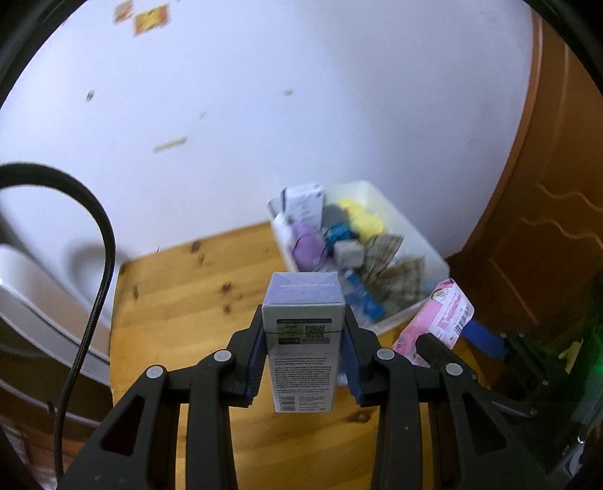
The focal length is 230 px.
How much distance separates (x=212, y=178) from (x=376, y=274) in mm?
361

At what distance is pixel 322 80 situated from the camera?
34.7cm

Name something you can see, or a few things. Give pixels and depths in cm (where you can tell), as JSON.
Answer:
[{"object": "tall grey-purple box", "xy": [304, 339], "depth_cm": 10.1}, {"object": "white bin", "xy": [421, 245], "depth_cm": 36.2}, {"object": "wooden table", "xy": [181, 302], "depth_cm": 40.3}, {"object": "wooden door", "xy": [546, 226]}]

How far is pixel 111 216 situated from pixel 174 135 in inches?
8.71

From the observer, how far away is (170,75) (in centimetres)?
25.3

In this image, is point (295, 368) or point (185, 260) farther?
point (185, 260)

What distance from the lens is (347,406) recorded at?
0.872 ft

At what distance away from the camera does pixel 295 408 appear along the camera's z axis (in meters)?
0.119

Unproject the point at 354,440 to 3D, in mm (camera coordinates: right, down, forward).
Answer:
(71, 252, 228)

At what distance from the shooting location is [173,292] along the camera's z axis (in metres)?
0.418

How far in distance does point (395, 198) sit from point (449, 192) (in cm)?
26.4

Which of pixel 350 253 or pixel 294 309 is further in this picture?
pixel 350 253

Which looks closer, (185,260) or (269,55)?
(269,55)

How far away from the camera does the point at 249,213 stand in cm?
51.4

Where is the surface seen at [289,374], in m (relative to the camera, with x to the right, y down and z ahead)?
(-0.007, 0.063, 0.109)

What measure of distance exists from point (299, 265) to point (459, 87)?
0.635m

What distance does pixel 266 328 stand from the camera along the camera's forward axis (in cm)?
9.9

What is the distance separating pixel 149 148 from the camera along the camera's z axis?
1.101ft
